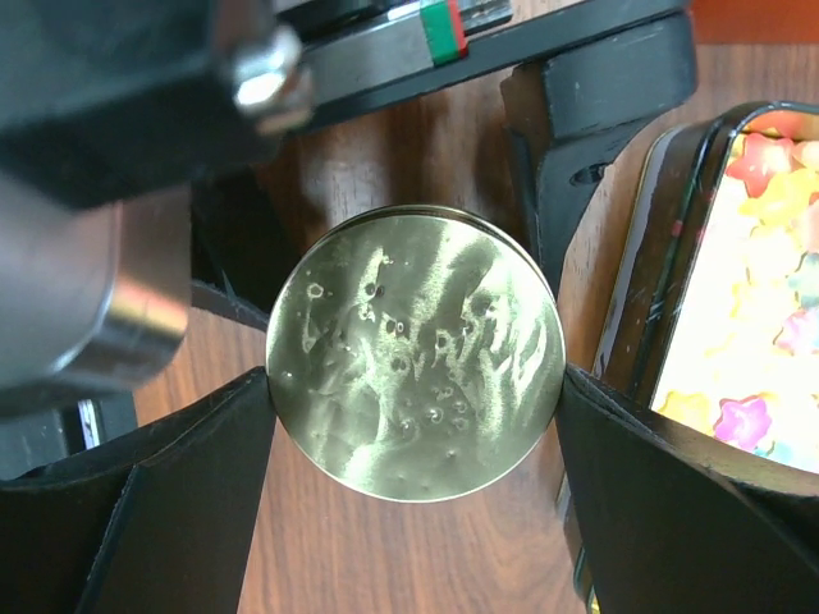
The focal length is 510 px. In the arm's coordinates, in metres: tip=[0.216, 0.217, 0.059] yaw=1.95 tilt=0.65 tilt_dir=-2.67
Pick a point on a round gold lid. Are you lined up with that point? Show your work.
Round gold lid: pixel (416, 352)
Spot straight below the gripper: (414, 375)
Offset right in the image: about 0.001 m
Offset up in the image: about 0.011 m
Image right, in the arm's axes = (cos(yaw), sin(yaw)) = (cos(1.95), sin(1.95)) = (-0.370, 0.929)
Image up, in the arm's axes = (-sin(yaw), cos(yaw)) = (-0.929, -0.370)
Move = offset right * image right + offset up * image up = 0.001 * (-0.370, 0.929) + 0.011 * (-0.929, -0.370) = (-0.011, -0.003) m
New position = tip + move = (0.216, 0.217) + (-0.011, -0.003) = (0.205, 0.214) m
Length of the move = sqrt((-0.011)^2 + (-0.003)^2) = 0.011 m
Lined up (within 0.02 m)? 0.011 < 0.02, so yes
